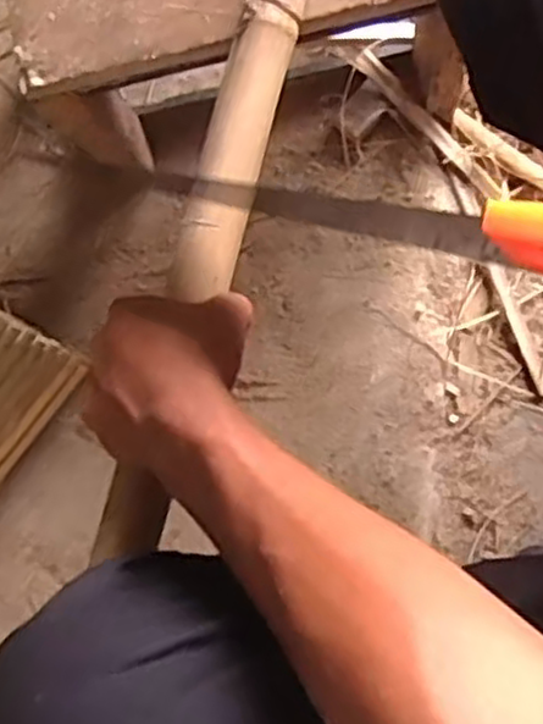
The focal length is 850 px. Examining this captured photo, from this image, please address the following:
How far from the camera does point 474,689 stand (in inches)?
11.60

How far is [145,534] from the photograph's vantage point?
0.491 metres

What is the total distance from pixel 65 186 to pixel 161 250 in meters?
0.119

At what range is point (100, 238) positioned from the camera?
2.554 ft

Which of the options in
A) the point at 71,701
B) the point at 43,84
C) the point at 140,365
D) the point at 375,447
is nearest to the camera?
the point at 71,701

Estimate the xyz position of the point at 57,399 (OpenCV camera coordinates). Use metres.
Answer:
(-0.172, 0.025, 0.722)

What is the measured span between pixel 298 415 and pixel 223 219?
0.271 m

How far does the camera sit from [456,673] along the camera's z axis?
0.300m

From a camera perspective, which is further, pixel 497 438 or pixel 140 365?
pixel 497 438

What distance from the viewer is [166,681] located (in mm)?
389

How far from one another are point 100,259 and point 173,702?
1.533 ft

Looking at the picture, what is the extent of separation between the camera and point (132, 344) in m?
0.477

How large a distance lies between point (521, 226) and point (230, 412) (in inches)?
6.61

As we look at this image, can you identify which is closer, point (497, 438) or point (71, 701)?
point (71, 701)

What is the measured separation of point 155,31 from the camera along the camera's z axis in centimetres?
54.7

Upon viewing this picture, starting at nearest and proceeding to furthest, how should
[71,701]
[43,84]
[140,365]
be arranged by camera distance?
[71,701]
[140,365]
[43,84]

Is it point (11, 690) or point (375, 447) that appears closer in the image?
point (11, 690)

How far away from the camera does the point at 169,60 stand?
0.555 meters

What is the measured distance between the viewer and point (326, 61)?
0.723m

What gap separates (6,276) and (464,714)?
610 mm

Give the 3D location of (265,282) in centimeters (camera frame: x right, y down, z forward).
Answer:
(-0.5, -7.1, 73.9)

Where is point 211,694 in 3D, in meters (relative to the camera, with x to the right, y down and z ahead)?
(-0.023, 0.133, 0.390)

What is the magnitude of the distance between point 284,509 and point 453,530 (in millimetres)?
390
